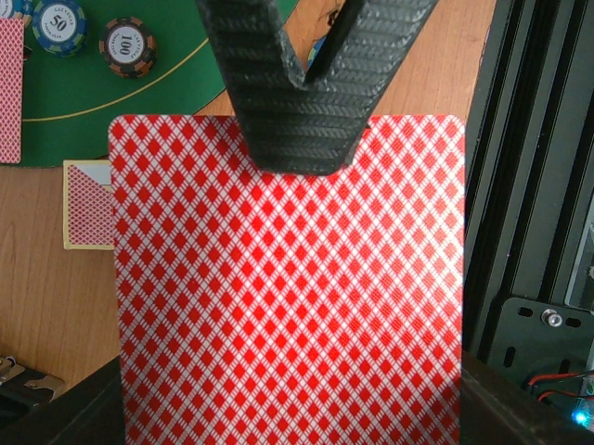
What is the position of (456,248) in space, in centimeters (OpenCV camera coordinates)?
(3.0, 0.4, 6.6)

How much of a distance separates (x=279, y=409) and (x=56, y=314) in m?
0.289

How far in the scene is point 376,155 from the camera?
0.064 metres

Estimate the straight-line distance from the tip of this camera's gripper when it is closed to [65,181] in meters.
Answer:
0.241

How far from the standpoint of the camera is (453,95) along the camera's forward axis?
26.2 centimetres

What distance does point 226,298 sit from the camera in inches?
2.57

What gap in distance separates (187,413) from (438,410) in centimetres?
4.7

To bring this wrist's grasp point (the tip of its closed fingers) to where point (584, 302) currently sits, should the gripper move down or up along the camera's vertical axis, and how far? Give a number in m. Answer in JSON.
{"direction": "down", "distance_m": 0.024}

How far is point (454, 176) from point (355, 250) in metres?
0.022

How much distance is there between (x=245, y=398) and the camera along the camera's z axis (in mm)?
59

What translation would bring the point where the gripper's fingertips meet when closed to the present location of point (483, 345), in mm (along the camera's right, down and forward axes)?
(144, 58, 179)

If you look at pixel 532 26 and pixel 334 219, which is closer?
pixel 334 219

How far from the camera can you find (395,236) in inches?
2.59

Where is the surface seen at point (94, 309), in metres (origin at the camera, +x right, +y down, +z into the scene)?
(-0.157, 0.067, 0.283)

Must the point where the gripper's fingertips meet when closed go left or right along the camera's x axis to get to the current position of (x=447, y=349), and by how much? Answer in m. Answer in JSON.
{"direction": "right", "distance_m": 0.028}

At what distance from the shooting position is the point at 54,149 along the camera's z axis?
0.905 ft

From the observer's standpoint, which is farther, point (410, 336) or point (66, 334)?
point (66, 334)

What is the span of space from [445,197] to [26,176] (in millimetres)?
320

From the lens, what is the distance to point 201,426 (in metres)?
0.067

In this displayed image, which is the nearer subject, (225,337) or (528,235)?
(225,337)

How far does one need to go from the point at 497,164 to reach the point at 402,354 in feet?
0.845

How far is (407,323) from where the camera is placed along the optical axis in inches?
2.62

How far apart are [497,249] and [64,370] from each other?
1.148 ft

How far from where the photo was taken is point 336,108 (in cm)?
5.8

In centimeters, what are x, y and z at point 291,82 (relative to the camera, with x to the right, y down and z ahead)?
(0.0, -2.2, 5.6)
